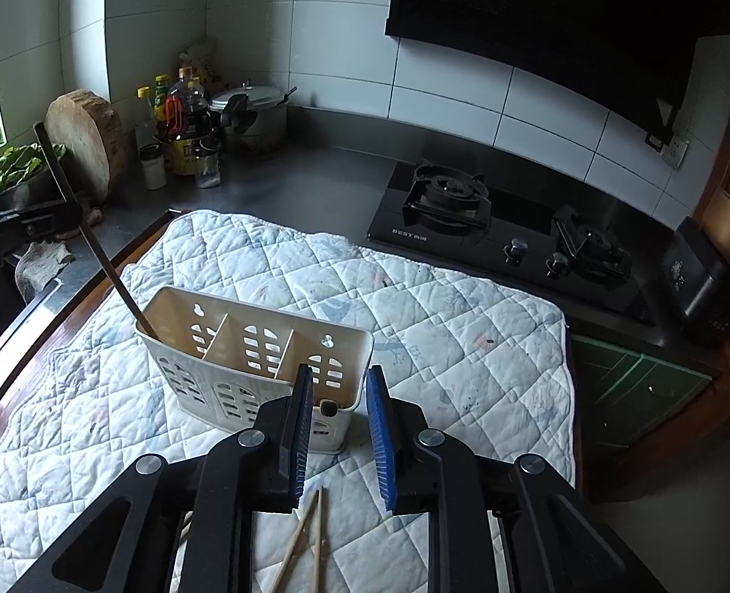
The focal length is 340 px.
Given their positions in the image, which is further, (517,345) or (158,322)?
(517,345)

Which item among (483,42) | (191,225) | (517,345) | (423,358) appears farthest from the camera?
(483,42)

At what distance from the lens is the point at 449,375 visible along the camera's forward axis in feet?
1.368

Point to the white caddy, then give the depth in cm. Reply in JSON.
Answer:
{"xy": [249, 350], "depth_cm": 30.6}

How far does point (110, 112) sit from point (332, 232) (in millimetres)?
558

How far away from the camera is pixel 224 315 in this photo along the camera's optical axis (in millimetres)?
278

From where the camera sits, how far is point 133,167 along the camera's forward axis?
0.746m

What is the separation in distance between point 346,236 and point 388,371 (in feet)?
1.045

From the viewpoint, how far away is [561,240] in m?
0.784

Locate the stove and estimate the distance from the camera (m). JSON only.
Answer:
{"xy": [500, 230], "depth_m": 0.758}

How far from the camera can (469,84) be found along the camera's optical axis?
0.781m

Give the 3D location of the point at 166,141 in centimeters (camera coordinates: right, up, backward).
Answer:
(-47.6, 38.0, -65.3)

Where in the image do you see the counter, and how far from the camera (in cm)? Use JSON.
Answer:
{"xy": [314, 175], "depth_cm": 81.7}

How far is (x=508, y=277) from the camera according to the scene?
0.633 meters

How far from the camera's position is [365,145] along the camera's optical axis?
0.955 m

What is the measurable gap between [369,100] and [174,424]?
0.953 m

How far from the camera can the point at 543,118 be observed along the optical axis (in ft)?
2.561

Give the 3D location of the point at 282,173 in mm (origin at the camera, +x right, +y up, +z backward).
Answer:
(-208, 315, -805)

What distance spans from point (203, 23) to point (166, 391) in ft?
3.689

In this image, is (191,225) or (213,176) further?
(213,176)

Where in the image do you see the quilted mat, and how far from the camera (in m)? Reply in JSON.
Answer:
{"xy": [446, 333], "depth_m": 0.464}
